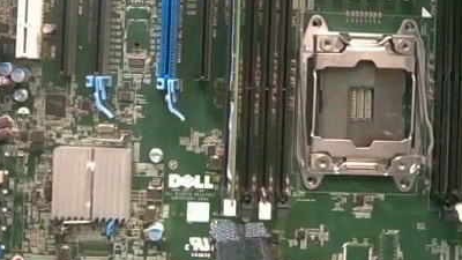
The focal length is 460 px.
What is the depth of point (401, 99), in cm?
27.5
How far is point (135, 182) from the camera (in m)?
0.275
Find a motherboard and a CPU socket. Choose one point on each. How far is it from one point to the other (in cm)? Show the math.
Motherboard: at (256, 44), depth ≈ 27.5 cm
CPU socket: at (362, 91), depth ≈ 27.5 cm
Offset across the image ≈ 7.0 cm
Depth offset = 27.5 - 27.5 = 0.0 cm
Distance = √(offset across the image² + depth offset²) = √(7.0² + 0.0²) = 7.0 cm
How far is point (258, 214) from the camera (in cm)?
26.7
